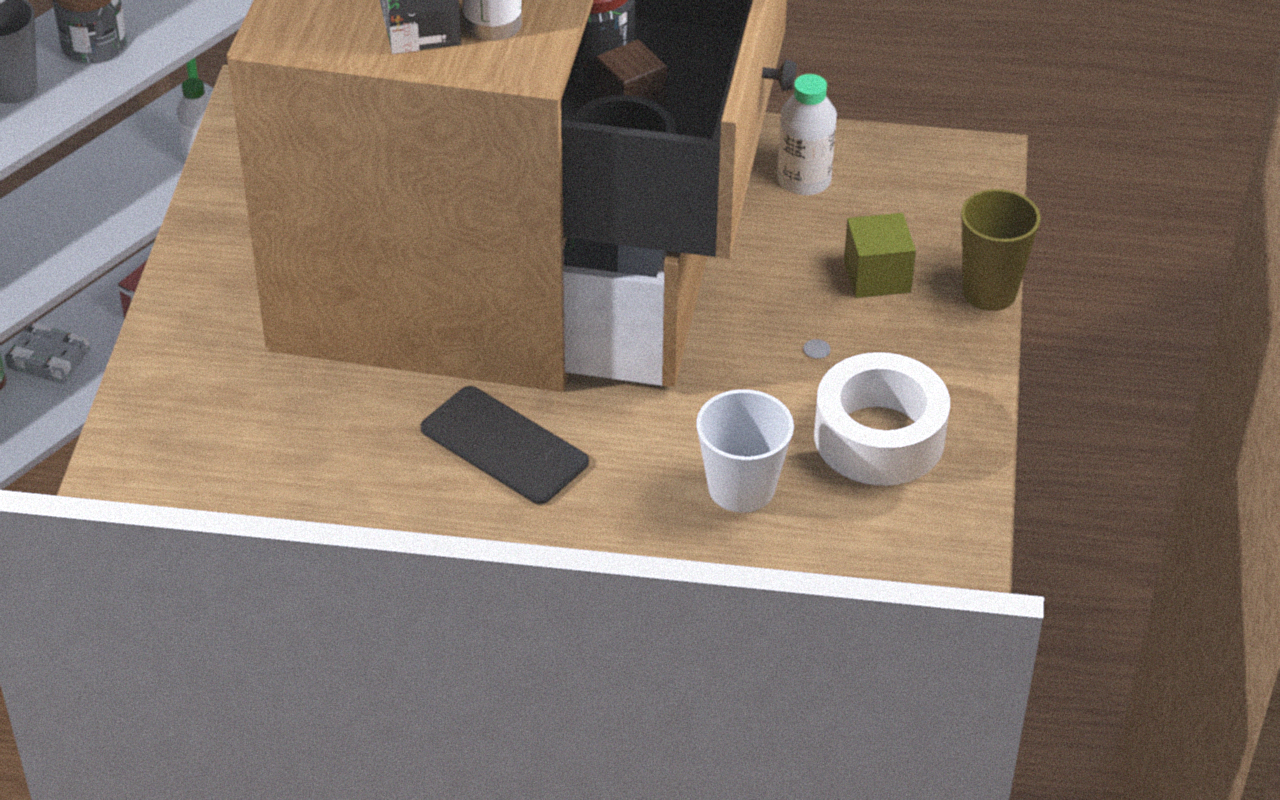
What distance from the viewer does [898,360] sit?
7.496 feet

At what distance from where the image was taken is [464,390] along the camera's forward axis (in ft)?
7.58

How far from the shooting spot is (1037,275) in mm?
3803

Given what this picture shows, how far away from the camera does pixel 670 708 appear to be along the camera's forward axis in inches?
81.45

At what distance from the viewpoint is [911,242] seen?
238.6cm

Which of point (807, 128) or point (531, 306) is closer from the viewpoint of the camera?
point (531, 306)

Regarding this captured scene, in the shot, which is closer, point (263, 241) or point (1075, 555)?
point (263, 241)

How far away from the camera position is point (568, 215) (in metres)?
2.19

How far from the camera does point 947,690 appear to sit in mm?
2008

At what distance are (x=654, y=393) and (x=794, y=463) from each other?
0.15 metres

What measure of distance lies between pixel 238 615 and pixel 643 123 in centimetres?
56.5

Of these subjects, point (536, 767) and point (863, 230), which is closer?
point (536, 767)

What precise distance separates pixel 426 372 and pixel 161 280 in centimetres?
28.1

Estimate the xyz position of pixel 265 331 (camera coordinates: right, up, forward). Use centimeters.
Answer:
(-33.7, 6.2, 233.6)

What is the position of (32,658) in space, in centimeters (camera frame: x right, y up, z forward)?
(-49.8, -21.2, 213.0)

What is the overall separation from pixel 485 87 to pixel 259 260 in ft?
1.00

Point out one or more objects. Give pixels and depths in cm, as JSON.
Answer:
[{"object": "bottle", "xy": [806, 138], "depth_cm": 246.1}]

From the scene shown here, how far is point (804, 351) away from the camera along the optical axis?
2.36 m
